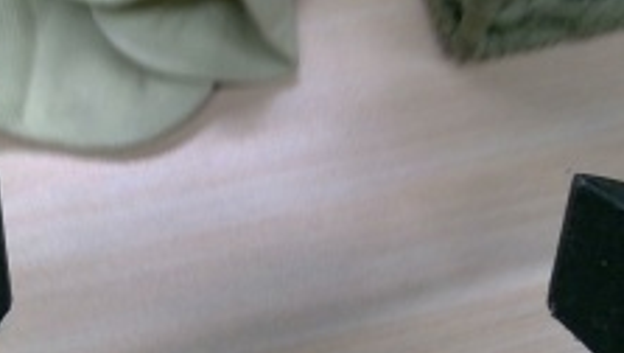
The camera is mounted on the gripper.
camera to point x=211, y=107 distance pls
Roughly is fine. Write numbers in words.
=> sixteen centimetres
Which of these two is further from the camera: point x=423, y=102, point x=250, y=345?
=> point x=423, y=102
need distance point x=270, y=149 to point x=295, y=340
Roughly is fine. Write numbers in words.
=> five centimetres
What's the range from the camera to point x=270, y=149? Roughly is fine. Write numbers in words.
=> fifteen centimetres
Judging from the image, how far is point x=211, y=107 from point x=32, y=102? Roughly is fine. Write numbers in words.
=> five centimetres
Roughly how far is point x=250, y=345 from point x=423, y=102 in the actual scene? Roughly is fine. Write numbers in words.
=> seven centimetres
